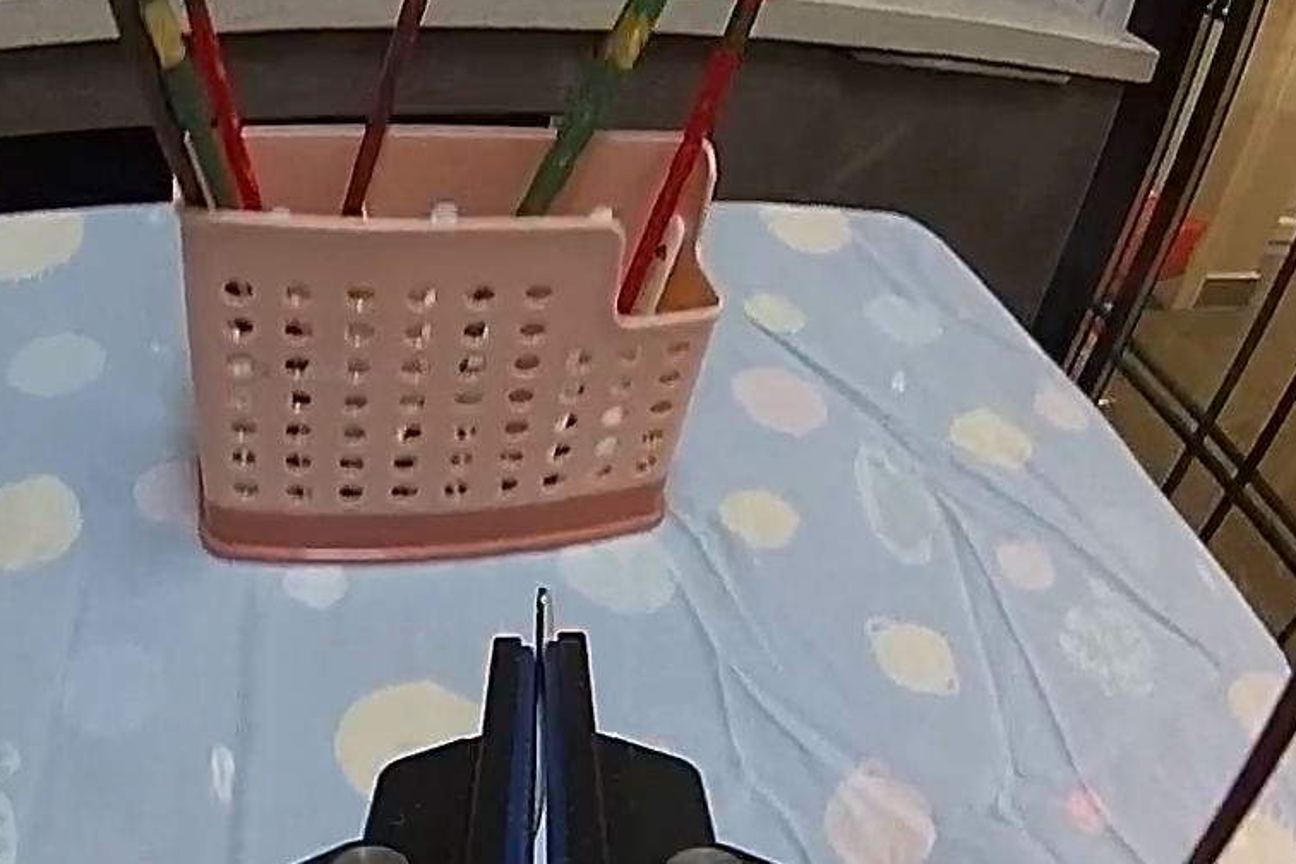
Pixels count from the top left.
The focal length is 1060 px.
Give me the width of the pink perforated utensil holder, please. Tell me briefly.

About 0.178m across.

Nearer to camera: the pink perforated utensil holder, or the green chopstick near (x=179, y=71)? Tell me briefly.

The green chopstick, it seems.

